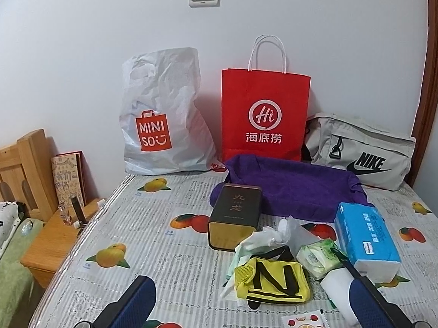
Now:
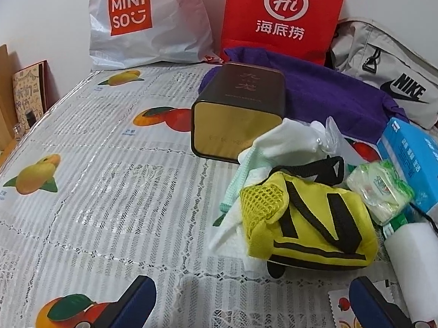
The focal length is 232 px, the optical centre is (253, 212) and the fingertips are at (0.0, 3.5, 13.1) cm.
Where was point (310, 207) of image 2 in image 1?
[271, 273]
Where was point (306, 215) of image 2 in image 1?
[268, 278]
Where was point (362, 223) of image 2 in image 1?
[299, 279]
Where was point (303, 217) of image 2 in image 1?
[266, 279]
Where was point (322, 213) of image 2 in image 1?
[278, 276]
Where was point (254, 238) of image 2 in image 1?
[239, 290]
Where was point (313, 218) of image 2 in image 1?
[272, 279]
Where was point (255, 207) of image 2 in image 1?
[239, 276]
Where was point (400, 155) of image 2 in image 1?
[342, 229]
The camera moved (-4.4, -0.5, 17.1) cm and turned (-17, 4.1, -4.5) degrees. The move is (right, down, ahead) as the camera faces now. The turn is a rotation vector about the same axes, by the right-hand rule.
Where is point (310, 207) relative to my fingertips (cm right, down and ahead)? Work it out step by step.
Match in image 1: (271, 273)
Lens distortion: small
Without the rotation = (271, 273) rotated by (17, -4.1, 4.5) degrees = (252, 203)
Parallax in x = 252 − 310 = -58 px
Pixels from centre = 252 − 253 = -1 px
Depth = (focal length × move right − pixels from centre × move ahead) / parallax = (232 × (-4.4) − (-1) × 17.1) / (-58) = (-1020.8 − (-17.1)) / (-58) = -1003.7 / (-58) = 17.3 cm
Right of the camera = (x − centre x) × depth / focal length = (310 − 253) × 17.3 / 232 = 4.3 cm
Down from the camera = (y − centre y) × depth / focal length = (207 − 212) × 17.3 / 232 = -0.4 cm
From the fingertips = (right, down, depth) − fingertips = (4.3, -0.4, 17.3) − (0.0, 3.5, 13.1) = (4.3, -3.9, 4.2) cm
Is that point where the fingertips would close? no
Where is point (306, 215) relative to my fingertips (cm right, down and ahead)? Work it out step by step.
Match in image 1: (268, 278)
Lens distortion: small
Without the rotation = (268, 278) rotated by (17, -4.1, 4.5) degrees = (249, 208)
Parallax in x = 249 − 306 = -57 px
Pixels from centre = 249 − 253 = -4 px
Depth = (focal length × move right − pixels from centre × move ahead) / parallax = (232 × (-4.4) − (-4) × 17.1) / (-57) = (-1020.8 − (-68.4)) / (-57) = -952.4 / (-57) = 16.7 cm
Right of the camera = (x − centre x) × depth / focal length = (306 − 253) × 16.7 / 232 = 3.8 cm
Down from the camera = (y − centre y) × depth / focal length = (215 − 212) × 16.7 / 232 = 0.2 cm
From the fingertips = (right, down, depth) − fingertips = (3.8, 0.2, 16.7) − (0.0, 3.5, 13.1) = (3.8, -3.3, 3.6) cm
Is that point where the fingertips would close? no
